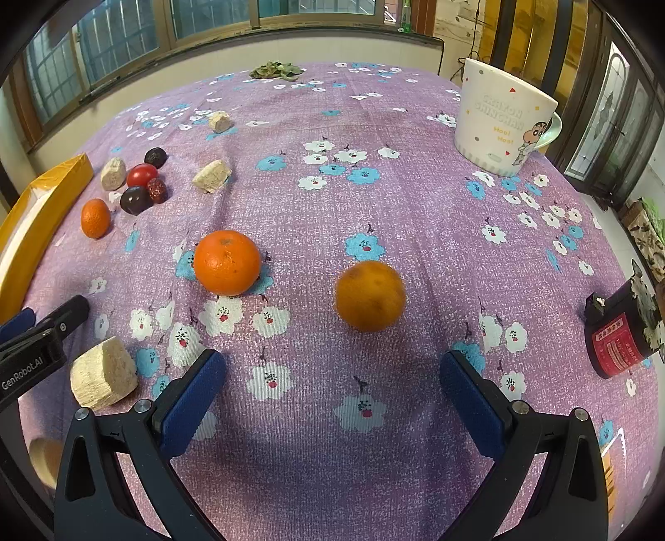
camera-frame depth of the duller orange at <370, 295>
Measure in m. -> About 0.102m.
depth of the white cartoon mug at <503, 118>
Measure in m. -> About 0.150m.
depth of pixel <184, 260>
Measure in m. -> About 0.131m.
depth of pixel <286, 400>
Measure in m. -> About 0.101m.
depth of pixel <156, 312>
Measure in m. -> About 0.121m.
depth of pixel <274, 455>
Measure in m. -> About 0.086m.
